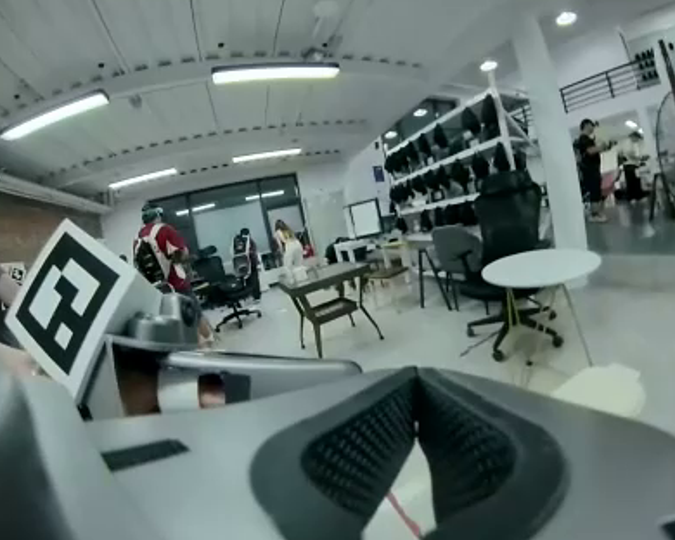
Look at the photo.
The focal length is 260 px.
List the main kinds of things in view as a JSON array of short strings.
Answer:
["gripper fingers", "black and white square marker", "office chairs", "tables", "shelves with dark items", "people", "ceiling lights", "white pillar", "windows"]
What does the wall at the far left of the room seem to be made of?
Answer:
It seems to be made of brick.
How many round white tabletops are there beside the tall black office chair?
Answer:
Just one
From the camera, how far is the spot at <608, 390>, in centimetres? Roughly is fine. Don't use digits.
Answer:
Forty-three centimetres.
